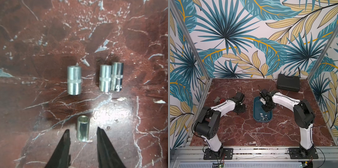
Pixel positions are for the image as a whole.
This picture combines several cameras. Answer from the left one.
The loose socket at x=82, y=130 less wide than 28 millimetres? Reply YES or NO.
YES
